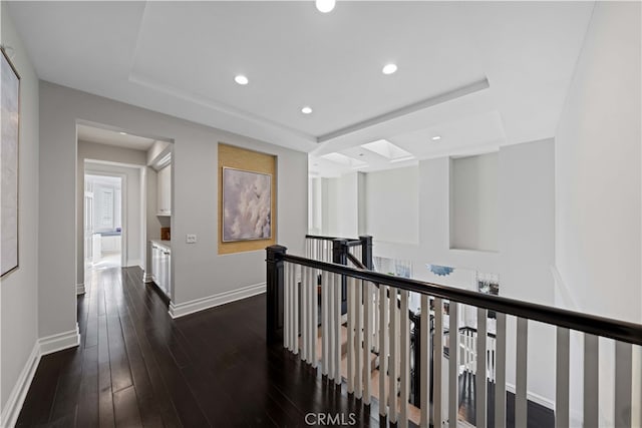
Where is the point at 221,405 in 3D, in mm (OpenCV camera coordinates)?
(-721, 1383, 1776)

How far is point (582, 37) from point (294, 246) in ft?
14.3

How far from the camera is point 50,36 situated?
1.80 metres

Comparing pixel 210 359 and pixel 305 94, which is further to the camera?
pixel 305 94

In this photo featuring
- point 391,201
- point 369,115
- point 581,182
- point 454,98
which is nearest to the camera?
point 581,182

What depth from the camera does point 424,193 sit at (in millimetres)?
6703

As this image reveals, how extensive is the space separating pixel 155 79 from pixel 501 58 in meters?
3.29

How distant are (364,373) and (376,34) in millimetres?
2638

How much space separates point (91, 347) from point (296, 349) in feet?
6.89

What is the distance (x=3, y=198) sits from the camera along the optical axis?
4.89 ft

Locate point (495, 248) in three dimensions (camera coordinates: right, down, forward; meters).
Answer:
(4.11, 0.81, 5.81)

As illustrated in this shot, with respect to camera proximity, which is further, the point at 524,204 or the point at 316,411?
the point at 524,204

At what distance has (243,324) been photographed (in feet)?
10.1

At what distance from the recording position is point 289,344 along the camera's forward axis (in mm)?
2492

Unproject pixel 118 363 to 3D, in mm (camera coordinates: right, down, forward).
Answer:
(-1842, 1362, 2242)

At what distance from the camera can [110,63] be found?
2.16 metres

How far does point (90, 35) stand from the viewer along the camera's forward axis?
181 cm

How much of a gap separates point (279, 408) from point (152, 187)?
5.11 meters

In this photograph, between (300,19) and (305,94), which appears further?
(305,94)

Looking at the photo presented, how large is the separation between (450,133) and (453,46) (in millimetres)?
3123

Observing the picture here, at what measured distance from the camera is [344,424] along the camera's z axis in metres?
1.61

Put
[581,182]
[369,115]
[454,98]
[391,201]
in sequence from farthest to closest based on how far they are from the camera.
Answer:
[391,201] > [369,115] > [454,98] > [581,182]

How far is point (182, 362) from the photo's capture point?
228 centimetres
